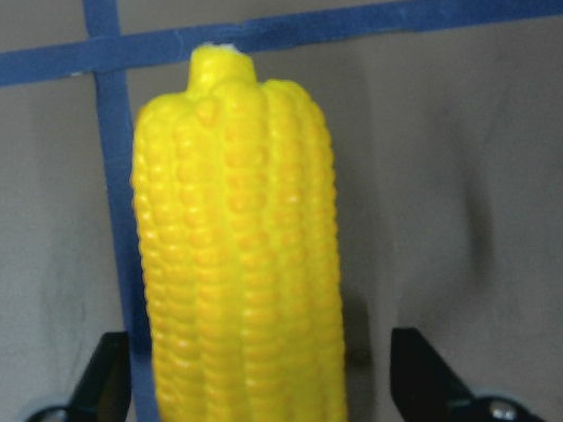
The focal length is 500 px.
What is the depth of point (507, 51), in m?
0.149
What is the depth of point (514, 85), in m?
0.149
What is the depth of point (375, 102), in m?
0.150
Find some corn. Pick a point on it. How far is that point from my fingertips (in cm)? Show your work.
Where the fingertips would meet: pixel (258, 348), depth ≈ 16.0 cm
Corn: pixel (234, 156), depth ≈ 10.5 cm
Forward = object depth - fingertip depth = 10.5 - 16.0 = -5.5 cm
Right of the fingertips ≈ -0.9 cm
Down from the fingertips ≈ -6.0 cm
Distance = √(forward² + right² + down²) = √((-5.5)² + (-0.9)² + (-6.0)²) = 8.2 cm
